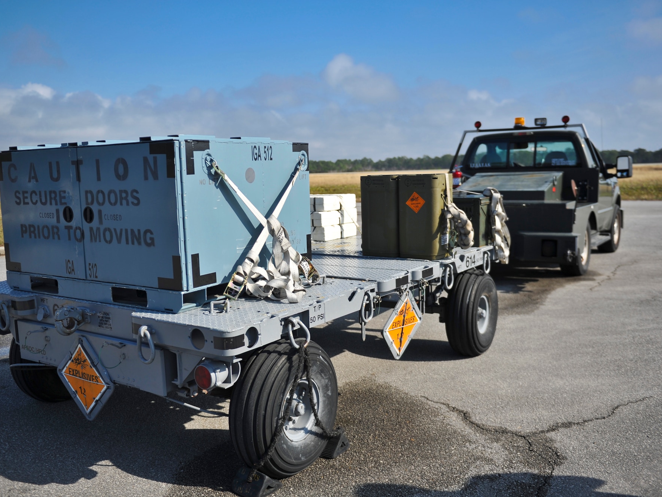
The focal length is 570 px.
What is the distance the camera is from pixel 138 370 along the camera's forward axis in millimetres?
3384

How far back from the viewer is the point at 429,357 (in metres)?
5.86

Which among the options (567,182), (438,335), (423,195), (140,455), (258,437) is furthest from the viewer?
(567,182)

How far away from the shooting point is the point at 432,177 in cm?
516

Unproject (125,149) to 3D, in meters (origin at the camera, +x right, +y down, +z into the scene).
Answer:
(-1.25, -0.60, 3.47)

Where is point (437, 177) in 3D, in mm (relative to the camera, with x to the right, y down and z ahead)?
(952, -633, 5163)

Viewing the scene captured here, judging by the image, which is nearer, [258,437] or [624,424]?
[258,437]

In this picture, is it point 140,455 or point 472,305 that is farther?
point 472,305

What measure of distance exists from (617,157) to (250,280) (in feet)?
28.7

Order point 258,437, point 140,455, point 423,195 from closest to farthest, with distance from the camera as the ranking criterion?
1. point 258,437
2. point 140,455
3. point 423,195

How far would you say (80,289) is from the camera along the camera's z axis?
12.6 feet

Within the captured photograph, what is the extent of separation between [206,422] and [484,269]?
10.9ft

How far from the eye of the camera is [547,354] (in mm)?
5922

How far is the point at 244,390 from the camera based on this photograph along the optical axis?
316cm

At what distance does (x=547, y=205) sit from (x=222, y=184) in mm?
6381

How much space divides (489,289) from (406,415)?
2.01 meters

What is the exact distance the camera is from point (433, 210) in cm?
519

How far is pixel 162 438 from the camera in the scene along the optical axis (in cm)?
405

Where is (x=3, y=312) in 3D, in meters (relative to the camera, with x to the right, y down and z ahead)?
(-2.32, 0.45, 3.99)

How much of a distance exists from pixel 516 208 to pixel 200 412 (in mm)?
6254

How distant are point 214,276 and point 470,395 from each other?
2476 millimetres

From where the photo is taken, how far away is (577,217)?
8831 mm

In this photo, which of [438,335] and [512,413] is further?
[438,335]
